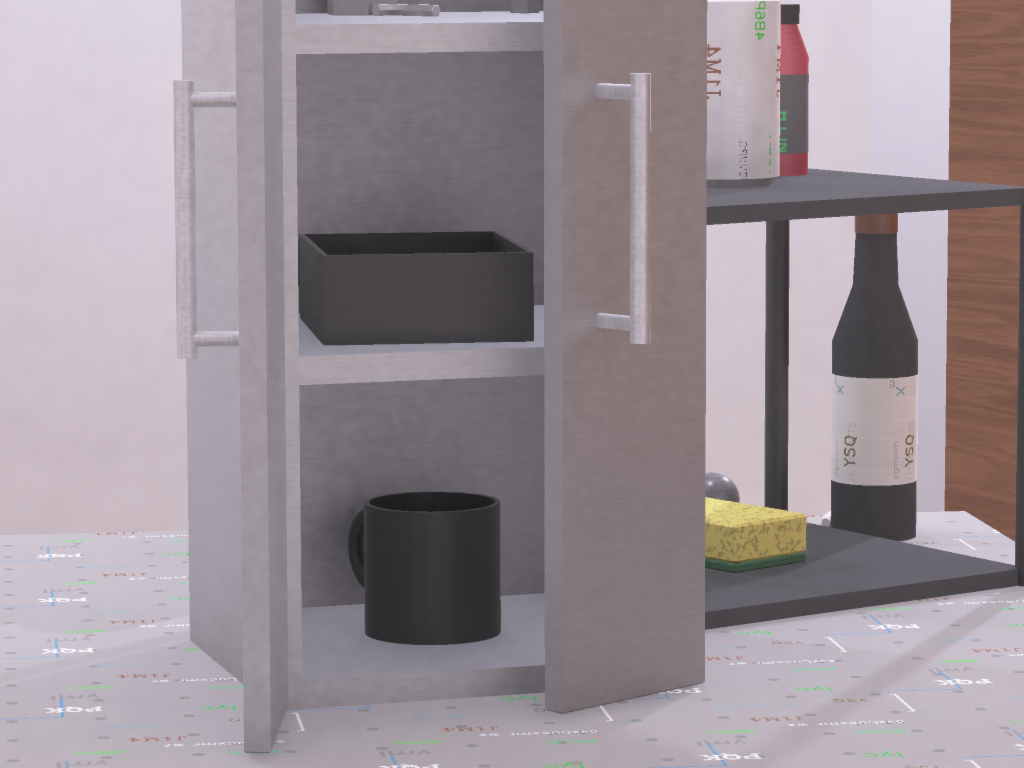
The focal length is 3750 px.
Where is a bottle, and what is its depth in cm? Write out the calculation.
Pixel: (875, 394)
Opposite edges: (832, 376), (917, 376)
Span in pixels = 917 - 832 = 85 px
Real span ≈ 5.9 cm
Distance from the camera = focal length × real span / span in pixels = 3750 × 5.9 / 85 = 260.3 cm
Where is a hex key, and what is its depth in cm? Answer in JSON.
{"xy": [405, 10], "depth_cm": 218.6}
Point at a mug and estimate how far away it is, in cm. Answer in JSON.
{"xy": [429, 566], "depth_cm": 216.2}
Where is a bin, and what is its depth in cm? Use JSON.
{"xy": [416, 288], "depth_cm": 209.9}
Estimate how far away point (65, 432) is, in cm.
300.7
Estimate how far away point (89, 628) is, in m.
2.305
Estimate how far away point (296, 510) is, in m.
2.055
